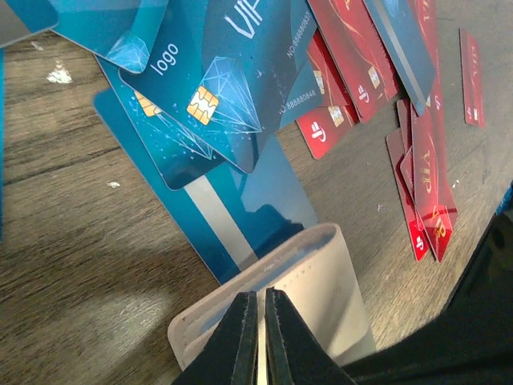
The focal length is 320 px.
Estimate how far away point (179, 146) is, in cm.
9.9
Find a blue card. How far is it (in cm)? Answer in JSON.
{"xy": [234, 214], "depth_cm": 11.2}
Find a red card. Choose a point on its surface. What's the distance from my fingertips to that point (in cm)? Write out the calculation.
Where the fingertips would meet: at (261, 309), depth ≈ 9.5 cm
Red card: at (470, 55), depth ≈ 29.2 cm
Ahead = object depth − fingertip depth = 29.2 − 9.5 = 19.7 cm
Right of the fingertips ≈ 19.8 cm
Down from the fingertips ≈ -16.6 cm
Distance = √(ahead² + right² + down²) = √(19.7² + 19.8² + (-16.6)²) = 32.5 cm
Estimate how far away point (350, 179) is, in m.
0.16
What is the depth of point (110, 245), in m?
0.09
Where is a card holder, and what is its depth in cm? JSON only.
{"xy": [310, 266], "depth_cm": 11.2}
